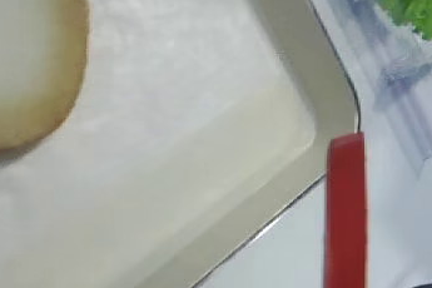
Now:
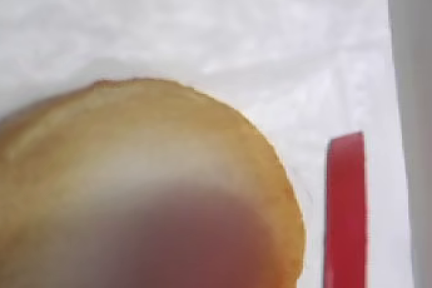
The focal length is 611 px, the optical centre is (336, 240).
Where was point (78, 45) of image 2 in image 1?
out of view
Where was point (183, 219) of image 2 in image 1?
out of view
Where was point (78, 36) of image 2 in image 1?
out of view
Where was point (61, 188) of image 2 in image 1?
out of view
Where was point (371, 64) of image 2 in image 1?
out of view
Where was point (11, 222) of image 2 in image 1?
out of view
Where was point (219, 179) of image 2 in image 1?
out of view
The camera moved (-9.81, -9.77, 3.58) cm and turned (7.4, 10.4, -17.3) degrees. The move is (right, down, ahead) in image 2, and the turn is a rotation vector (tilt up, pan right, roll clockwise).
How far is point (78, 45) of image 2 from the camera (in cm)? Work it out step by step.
Same point in image 1: out of view, so can't triangulate
Depth by eye ≈ 15.1 cm
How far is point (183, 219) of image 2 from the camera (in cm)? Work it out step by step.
Same point in image 1: out of view, so can't triangulate
Depth by eye ≈ 15.1 cm
